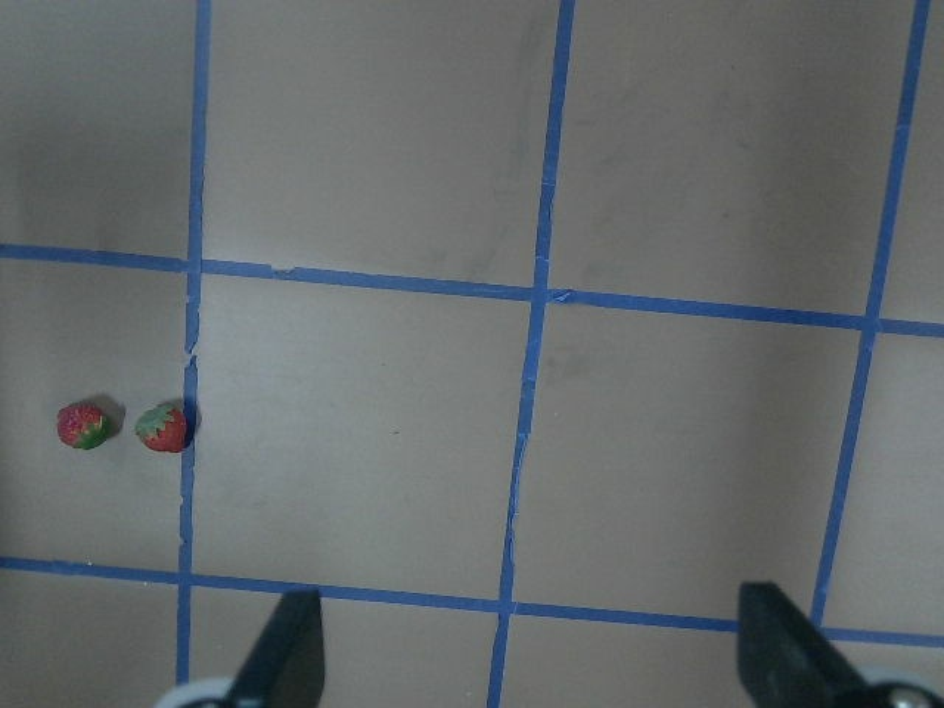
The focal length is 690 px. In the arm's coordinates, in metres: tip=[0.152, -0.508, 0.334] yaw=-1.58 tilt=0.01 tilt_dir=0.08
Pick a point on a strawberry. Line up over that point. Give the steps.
Strawberry: at (162, 427)
Going straight down, the gripper lands at: (496, 394)
Error right in the image ≈ -0.232 m
Error up in the image ≈ -0.014 m
Image right, in the arm's axes = (cos(yaw), sin(yaw)) = (cos(-1.58), sin(-1.58)) = (-0.009, -1.000)
Image up, in the arm's axes = (-sin(yaw), cos(yaw)) = (1.000, -0.009)
Move = error right × image right + error up × image up = -0.232 × (-0.009, -1.000) + (-0.014) × (1.000, -0.009) = (-0.012, 0.232) m
Goal = tip + move = (0.152, -0.508) + (-0.012, 0.232) = (0.140, -0.276) m
Distance to move = √((-0.012)² + 0.232²) = 0.232 m
Lined up before the move (within 0.02 m)? 0.232 ≥ 0.02, so no
